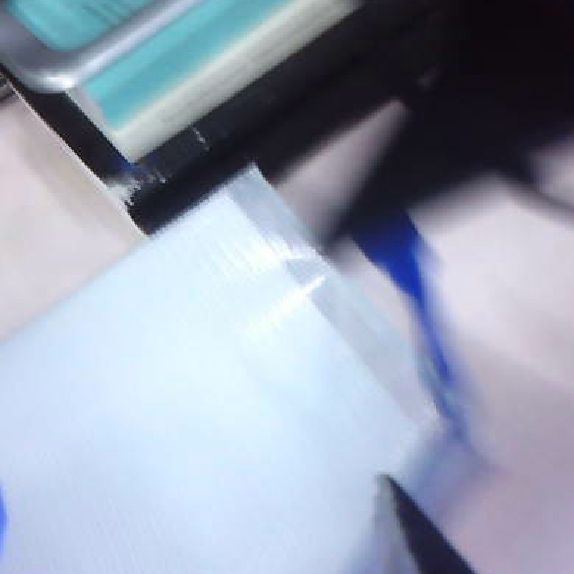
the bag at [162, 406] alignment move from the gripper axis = Left by 34 millimetres, down by 153 millimetres
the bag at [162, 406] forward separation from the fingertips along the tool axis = 178 millimetres
